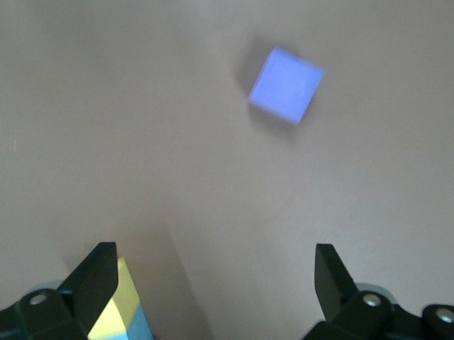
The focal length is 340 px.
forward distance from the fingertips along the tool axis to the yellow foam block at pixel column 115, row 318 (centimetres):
20.9
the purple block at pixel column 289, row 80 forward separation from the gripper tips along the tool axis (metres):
0.203
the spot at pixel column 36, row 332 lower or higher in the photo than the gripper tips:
lower
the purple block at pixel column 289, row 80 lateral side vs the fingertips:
right
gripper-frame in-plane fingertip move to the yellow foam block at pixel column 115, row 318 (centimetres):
13.1 to the left; 16.9 down
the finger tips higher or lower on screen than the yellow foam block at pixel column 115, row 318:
higher
